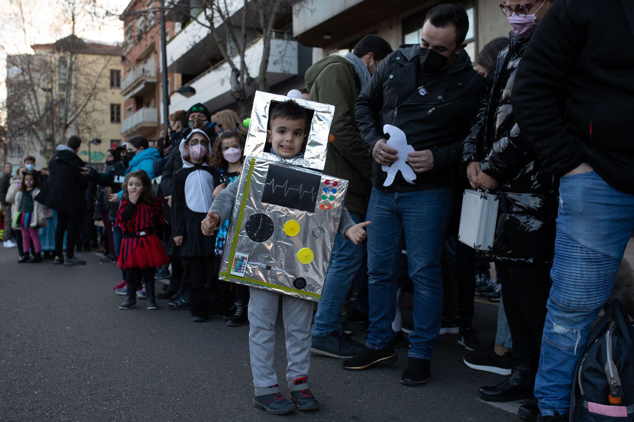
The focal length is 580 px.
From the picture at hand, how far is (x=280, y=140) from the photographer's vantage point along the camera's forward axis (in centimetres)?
331

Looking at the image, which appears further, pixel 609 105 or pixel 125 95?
pixel 125 95

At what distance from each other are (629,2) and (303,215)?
1.84m

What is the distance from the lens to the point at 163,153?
820cm

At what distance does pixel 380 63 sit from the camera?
394 cm

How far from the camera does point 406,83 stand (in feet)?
12.0

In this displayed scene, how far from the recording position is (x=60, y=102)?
122ft

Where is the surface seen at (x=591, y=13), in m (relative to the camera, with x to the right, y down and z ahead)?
(1.16, -0.83, 2.45)

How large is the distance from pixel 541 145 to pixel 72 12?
29625 mm

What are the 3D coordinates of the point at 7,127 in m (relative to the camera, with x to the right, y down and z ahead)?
(-21.87, -5.88, 41.09)

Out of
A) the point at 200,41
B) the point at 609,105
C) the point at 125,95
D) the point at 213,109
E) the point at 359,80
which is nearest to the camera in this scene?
the point at 609,105

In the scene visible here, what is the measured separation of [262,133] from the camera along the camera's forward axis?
10.9 ft

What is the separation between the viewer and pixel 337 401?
3291 mm

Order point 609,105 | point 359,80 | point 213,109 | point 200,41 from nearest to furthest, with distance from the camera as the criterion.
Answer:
1. point 609,105
2. point 359,80
3. point 200,41
4. point 213,109

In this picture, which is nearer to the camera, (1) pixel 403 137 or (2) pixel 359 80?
(1) pixel 403 137

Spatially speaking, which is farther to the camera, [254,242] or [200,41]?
[200,41]

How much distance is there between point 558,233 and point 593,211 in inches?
8.2

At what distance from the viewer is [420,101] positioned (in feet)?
11.9

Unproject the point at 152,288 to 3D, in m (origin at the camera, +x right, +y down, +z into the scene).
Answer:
(-1.73, 0.82, 6.12)

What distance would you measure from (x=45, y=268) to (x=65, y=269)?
0.47 m

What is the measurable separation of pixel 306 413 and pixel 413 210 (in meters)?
1.39

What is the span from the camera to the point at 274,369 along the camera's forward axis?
3.45 m

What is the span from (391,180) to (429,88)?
2.02ft
